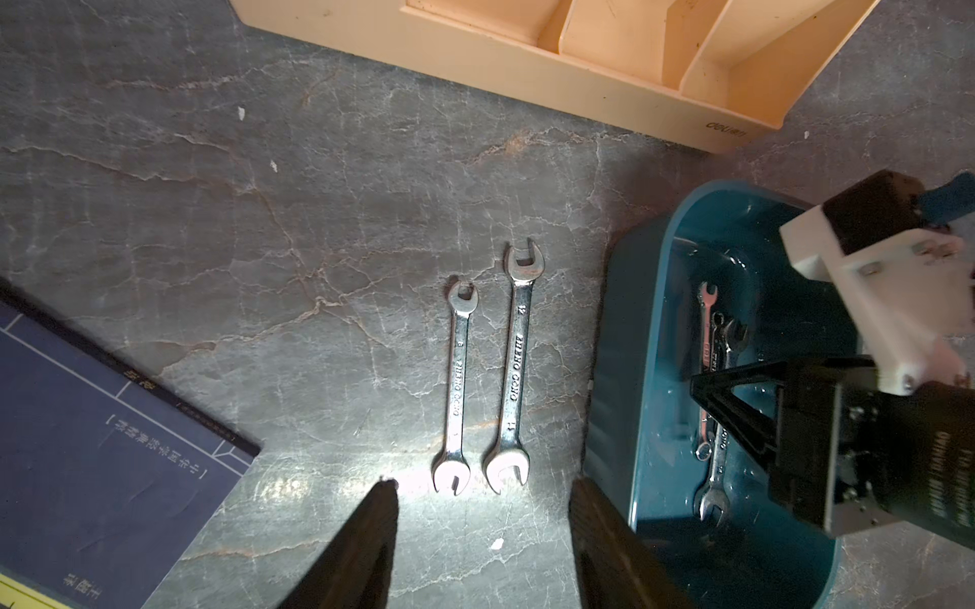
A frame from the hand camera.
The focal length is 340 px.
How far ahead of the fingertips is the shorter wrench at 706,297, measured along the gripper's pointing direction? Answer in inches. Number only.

6.9

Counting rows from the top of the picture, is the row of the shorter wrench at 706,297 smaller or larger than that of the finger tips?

Smaller.

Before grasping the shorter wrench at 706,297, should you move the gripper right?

Yes.

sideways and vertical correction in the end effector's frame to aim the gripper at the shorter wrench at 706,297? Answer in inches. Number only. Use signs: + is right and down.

[6.7, 1.1]

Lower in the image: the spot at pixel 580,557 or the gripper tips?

The spot at pixel 580,557.

